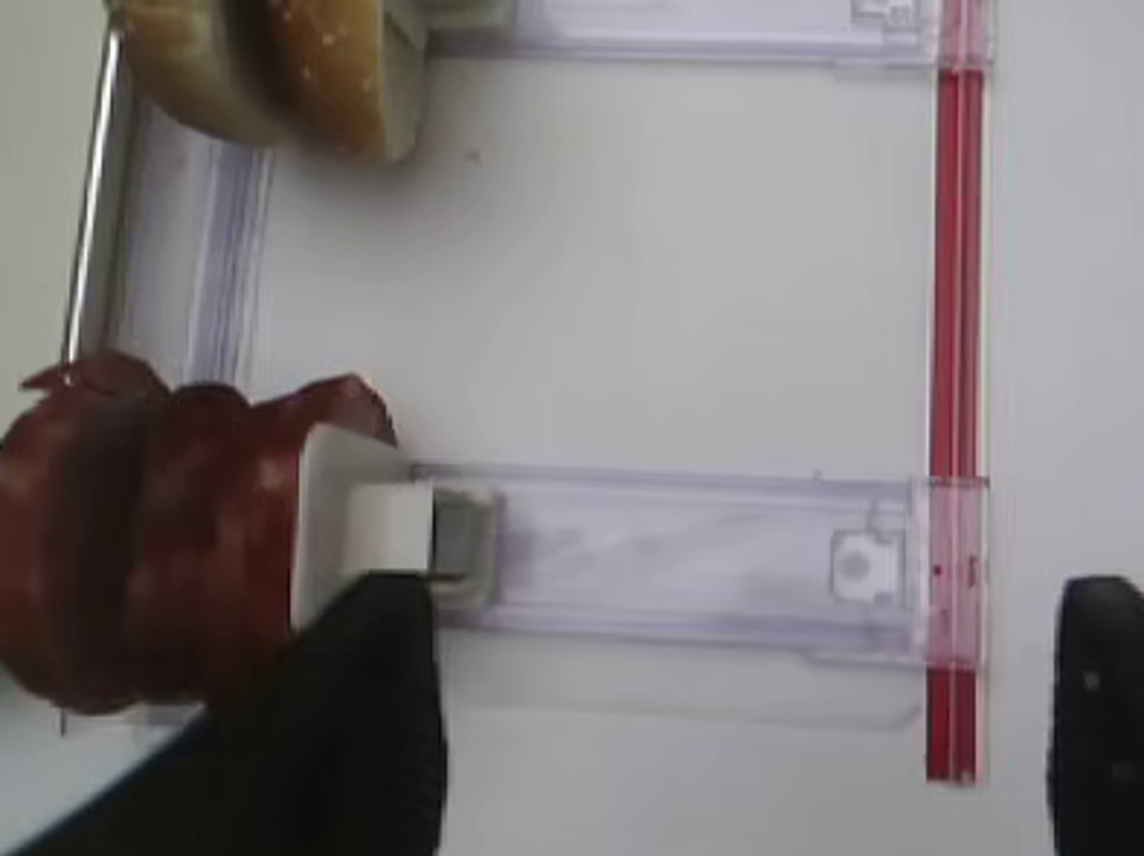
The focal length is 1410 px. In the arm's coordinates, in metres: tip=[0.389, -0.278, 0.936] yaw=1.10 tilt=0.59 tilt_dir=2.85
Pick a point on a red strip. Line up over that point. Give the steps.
Red strip: at (956, 706)
Going straight down, the gripper lands at: (840, 626)
Gap right in the picture ≈ 0.023 m
Gap up in the picture ≈ -0.015 m
Picture right, in the arm's axes = (cos(yaw), sin(yaw)) = (cos(1.10), sin(1.10)) = (0.454, 0.891)
Picture up, in the arm's axes = (-sin(yaw), cos(yaw)) = (-0.891, 0.454)
Move = gap right × picture right + gap up × picture up = 0.023 × (0.454, 0.891) + (-0.015) × (-0.891, 0.454) = (0.024, 0.014) m
Target = tip + move = (0.389, -0.278) + (0.024, 0.014) = (0.413, -0.264) m
Length of the move = √(0.024² + 0.014²) = 0.028 m
Lined up to begin with (within 0.02 m)? 0.028 ≥ 0.02, so no
